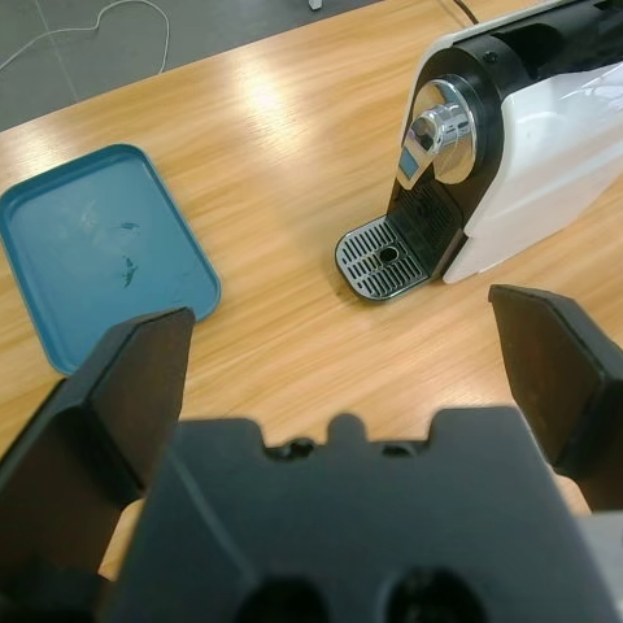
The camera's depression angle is 69°.
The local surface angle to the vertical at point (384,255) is 87°.
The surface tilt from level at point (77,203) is 1°.
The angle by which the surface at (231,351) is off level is 0°.
